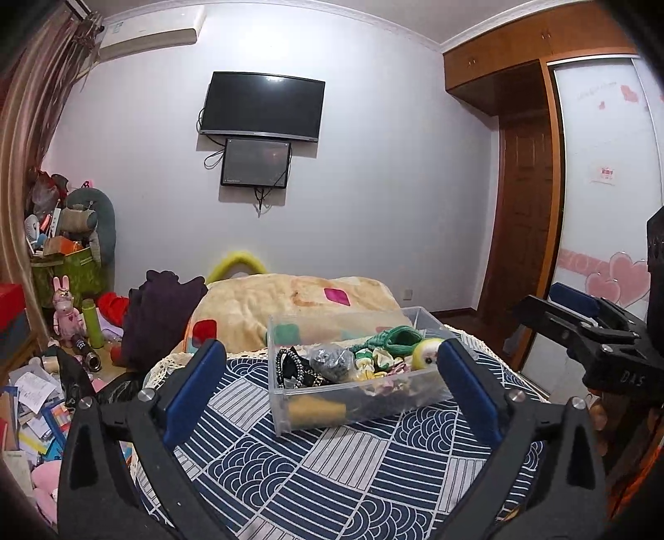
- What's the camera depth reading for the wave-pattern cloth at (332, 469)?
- 0.20 meters
